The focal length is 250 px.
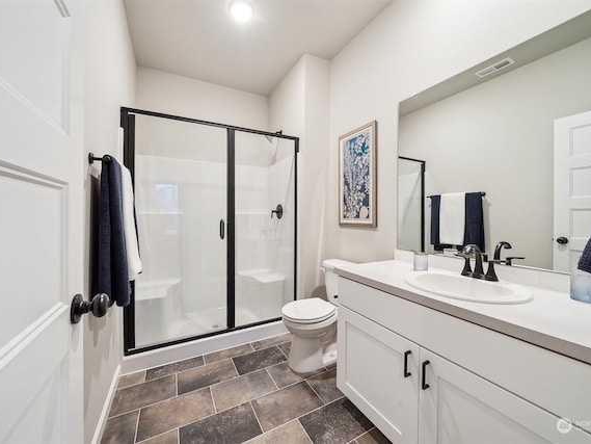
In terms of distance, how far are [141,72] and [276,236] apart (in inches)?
86.7

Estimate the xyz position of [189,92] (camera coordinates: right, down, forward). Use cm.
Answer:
(-117, -144, 283)

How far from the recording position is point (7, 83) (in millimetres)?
413

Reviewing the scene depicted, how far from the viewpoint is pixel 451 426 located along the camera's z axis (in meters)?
0.91

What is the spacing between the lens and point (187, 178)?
217cm

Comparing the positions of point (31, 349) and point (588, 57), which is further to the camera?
point (588, 57)

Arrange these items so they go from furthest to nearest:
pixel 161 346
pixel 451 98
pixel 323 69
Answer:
pixel 323 69, pixel 161 346, pixel 451 98

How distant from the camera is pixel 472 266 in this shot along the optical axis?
4.42 feet

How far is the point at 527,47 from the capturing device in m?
1.13

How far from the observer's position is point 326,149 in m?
2.50

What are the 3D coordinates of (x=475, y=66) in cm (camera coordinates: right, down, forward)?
(96, -83, 132)

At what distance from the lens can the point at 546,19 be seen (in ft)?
3.50

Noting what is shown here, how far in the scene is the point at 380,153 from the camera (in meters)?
1.92

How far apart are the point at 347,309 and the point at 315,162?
1.49 metres

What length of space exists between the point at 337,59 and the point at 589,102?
6.36 ft

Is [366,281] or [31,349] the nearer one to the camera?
[31,349]

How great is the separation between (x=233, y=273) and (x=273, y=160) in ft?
3.80

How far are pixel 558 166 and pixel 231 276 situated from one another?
2.23m

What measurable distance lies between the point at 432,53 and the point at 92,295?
2.29m

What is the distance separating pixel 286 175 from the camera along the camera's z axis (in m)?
2.54

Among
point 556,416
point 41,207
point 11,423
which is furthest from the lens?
point 556,416

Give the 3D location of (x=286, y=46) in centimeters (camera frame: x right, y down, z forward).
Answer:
(-8, -159, 228)

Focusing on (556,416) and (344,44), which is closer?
(556,416)
